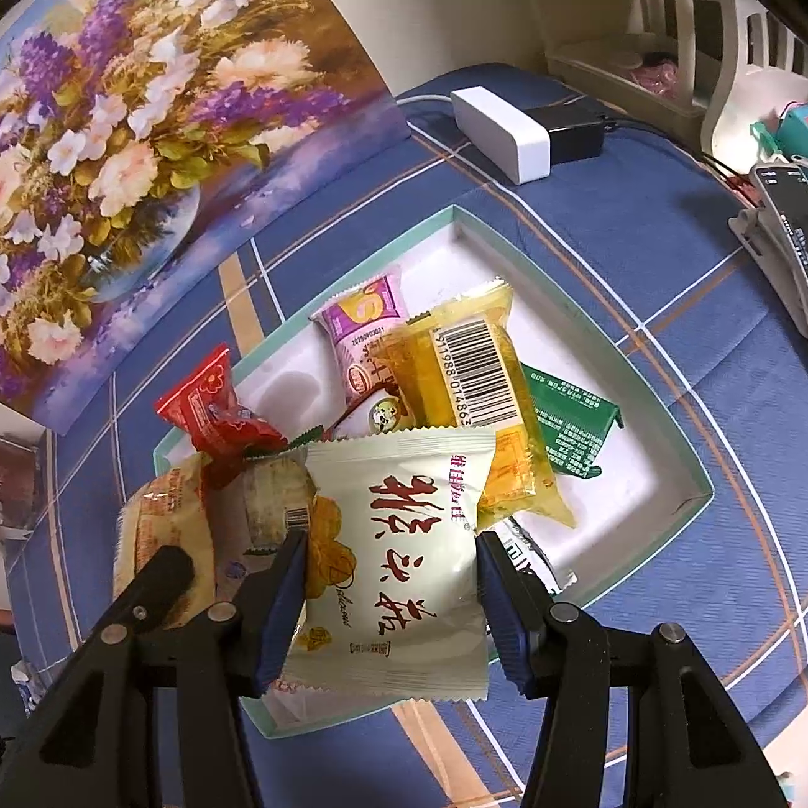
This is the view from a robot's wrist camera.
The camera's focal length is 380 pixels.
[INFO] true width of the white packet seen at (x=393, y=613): 0.048m
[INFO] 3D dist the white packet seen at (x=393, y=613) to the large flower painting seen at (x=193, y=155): 0.373m
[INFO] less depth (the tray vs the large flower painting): the tray
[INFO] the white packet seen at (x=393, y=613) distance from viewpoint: 0.099m
